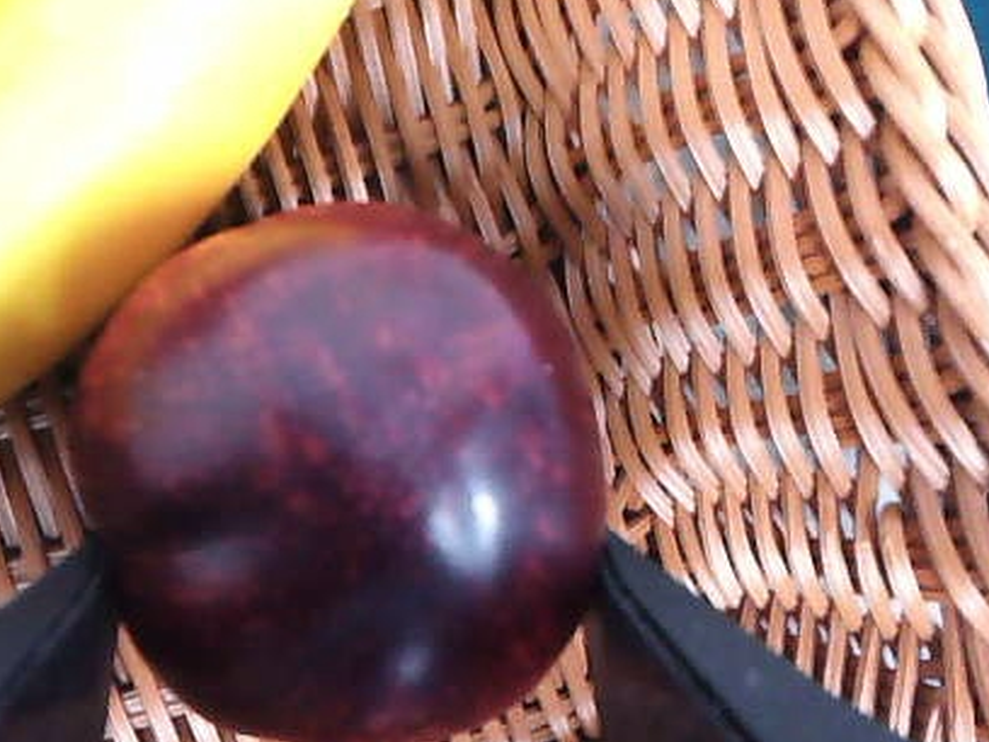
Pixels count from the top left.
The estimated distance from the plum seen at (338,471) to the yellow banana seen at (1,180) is 5 cm.
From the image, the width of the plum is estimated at 5 cm.
